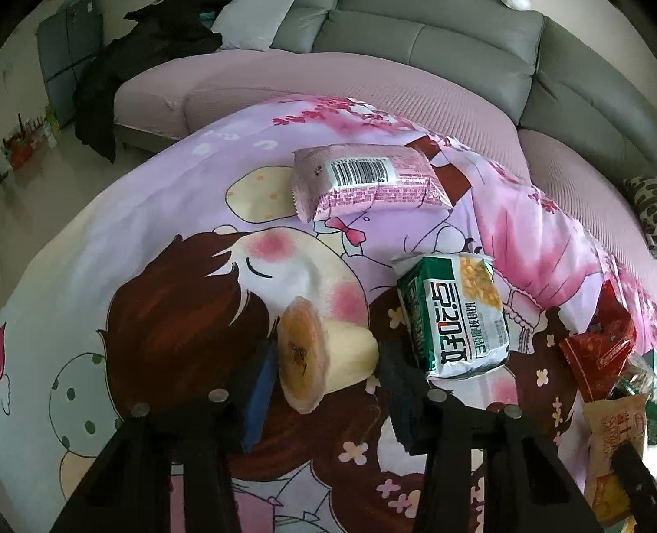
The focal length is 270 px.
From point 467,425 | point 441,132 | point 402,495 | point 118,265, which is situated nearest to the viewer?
point 467,425

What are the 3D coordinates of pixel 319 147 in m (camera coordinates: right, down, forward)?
(-0.005, -0.075, 0.156)

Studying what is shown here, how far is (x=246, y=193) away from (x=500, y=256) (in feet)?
0.611

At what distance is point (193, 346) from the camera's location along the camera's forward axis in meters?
0.110

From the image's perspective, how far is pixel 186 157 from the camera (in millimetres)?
197

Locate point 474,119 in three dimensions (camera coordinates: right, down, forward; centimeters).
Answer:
(28.1, -28.5, 40.0)

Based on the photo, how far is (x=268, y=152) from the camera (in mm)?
203

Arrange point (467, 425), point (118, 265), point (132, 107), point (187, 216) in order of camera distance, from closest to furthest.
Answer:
1. point (467, 425)
2. point (118, 265)
3. point (187, 216)
4. point (132, 107)

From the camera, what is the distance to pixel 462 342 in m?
0.108

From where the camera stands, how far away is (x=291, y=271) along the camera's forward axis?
0.463ft

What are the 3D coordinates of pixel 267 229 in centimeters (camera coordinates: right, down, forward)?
(-3.6, -2.2, 15.4)

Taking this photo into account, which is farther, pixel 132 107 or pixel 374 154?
pixel 132 107

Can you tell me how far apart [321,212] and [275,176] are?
65 millimetres

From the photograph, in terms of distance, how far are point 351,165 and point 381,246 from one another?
50mm

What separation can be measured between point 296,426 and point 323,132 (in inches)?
9.47

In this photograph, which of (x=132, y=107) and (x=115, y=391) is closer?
(x=115, y=391)

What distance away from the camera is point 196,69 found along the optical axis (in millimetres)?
552

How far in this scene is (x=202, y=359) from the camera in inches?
4.24

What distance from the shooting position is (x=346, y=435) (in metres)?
0.100

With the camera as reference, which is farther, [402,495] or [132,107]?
[132,107]

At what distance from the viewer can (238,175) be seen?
182 millimetres

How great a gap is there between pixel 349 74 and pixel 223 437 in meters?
0.613

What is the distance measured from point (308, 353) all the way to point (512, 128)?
2.490ft
